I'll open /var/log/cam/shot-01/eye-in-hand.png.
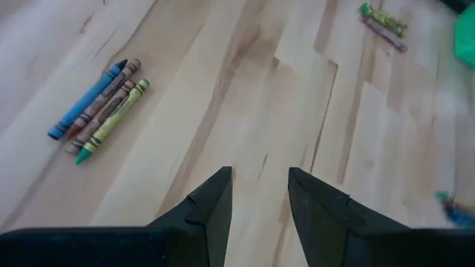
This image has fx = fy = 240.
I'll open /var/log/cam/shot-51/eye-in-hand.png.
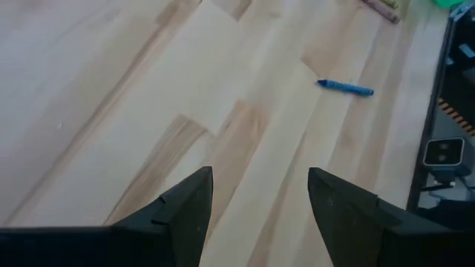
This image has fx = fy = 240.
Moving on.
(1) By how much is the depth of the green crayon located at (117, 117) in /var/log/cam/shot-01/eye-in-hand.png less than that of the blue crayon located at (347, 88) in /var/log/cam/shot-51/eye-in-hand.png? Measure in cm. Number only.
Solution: 10.6
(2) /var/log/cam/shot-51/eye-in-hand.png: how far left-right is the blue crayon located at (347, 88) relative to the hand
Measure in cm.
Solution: 13.0 right
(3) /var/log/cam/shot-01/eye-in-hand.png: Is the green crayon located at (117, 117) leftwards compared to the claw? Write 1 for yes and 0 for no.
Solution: 1
